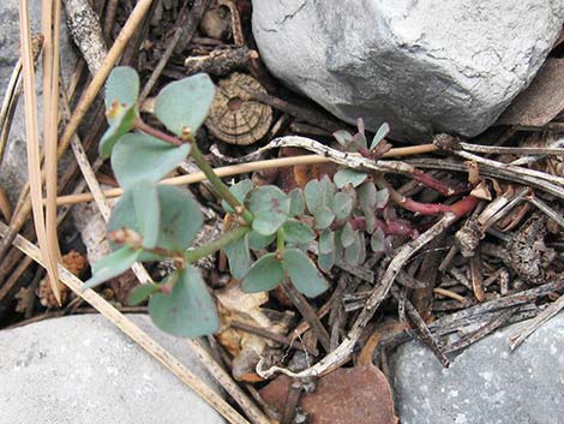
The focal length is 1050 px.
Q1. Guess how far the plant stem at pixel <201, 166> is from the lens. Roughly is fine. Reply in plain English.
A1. The plant stem at pixel <201, 166> is at a depth of 0.16 meters.

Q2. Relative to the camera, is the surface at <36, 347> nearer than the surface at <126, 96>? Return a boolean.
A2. False

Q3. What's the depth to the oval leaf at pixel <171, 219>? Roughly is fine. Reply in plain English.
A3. The oval leaf at pixel <171, 219> lies at roughly 0.15 meters from the camera.

